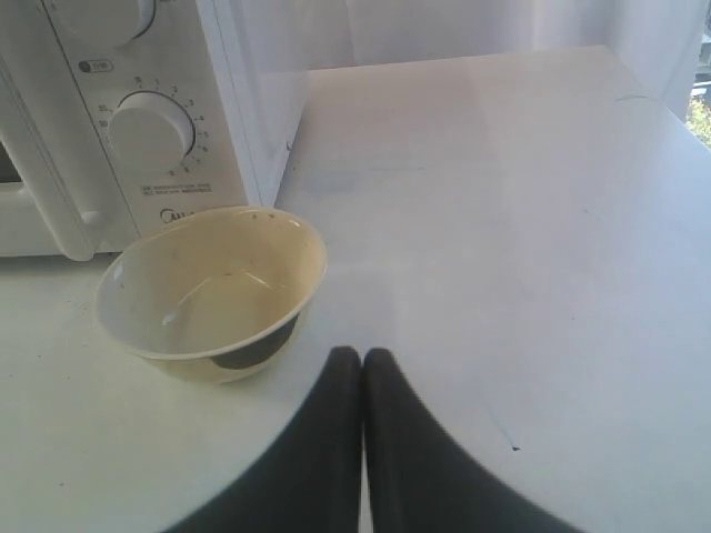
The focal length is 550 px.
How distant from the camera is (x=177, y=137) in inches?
12.29

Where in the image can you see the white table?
(533,221)

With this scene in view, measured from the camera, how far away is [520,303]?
1.103 feet

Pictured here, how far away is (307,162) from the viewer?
1.662ft

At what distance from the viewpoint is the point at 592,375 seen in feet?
0.95

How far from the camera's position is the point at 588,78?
606 mm

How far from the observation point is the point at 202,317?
0.34 m

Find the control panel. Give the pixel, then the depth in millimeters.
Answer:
[168, 123], 307 millimeters

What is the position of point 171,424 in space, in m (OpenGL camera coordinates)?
(-0.095, -0.095, -0.287)

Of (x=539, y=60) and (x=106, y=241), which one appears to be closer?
(x=106, y=241)

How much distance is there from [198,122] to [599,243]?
27.3 cm

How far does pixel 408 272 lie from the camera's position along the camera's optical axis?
0.37 m

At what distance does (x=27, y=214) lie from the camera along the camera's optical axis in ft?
1.19

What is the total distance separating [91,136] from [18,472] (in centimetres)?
18.3

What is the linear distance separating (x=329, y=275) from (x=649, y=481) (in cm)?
21.2

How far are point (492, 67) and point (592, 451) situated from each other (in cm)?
51.0

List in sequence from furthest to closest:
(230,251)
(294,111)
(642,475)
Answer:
(294,111) → (230,251) → (642,475)

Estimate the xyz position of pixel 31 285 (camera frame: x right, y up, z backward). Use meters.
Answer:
(-0.226, -0.031, -0.388)

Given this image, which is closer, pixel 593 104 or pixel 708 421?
pixel 708 421
